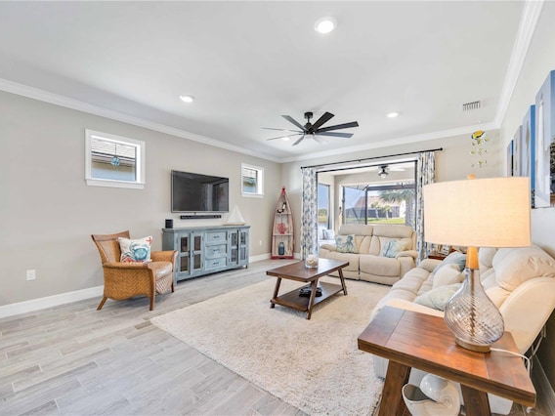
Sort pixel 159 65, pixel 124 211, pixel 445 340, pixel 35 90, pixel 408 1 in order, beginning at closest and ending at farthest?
pixel 445 340, pixel 408 1, pixel 159 65, pixel 35 90, pixel 124 211

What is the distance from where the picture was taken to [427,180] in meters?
4.75

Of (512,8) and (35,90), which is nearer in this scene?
(512,8)

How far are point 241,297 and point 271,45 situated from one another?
2972 millimetres

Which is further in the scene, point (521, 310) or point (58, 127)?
point (58, 127)

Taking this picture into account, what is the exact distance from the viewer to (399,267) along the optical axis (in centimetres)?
409

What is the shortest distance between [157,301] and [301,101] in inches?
128

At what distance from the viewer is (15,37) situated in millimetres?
2201

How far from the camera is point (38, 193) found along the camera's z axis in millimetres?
3182

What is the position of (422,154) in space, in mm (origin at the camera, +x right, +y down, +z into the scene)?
(2689, -988, 4833)

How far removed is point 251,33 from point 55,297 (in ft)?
12.7

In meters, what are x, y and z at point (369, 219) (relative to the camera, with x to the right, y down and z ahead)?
(3.05, 0.37, 8.60)

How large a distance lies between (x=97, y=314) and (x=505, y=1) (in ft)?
15.4

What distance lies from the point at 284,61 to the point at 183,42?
36.9 inches

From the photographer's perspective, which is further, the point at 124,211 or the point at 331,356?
the point at 124,211

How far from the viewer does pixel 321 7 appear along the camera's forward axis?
188 cm

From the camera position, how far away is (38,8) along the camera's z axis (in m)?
1.90

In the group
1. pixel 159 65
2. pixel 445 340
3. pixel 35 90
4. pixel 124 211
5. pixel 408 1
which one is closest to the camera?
pixel 445 340

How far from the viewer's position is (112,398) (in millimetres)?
1669

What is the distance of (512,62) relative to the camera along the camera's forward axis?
2.51m

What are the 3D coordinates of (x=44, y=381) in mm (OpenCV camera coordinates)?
(-1664, 1238, 1841)

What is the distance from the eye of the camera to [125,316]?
9.61ft

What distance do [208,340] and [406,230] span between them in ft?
12.6
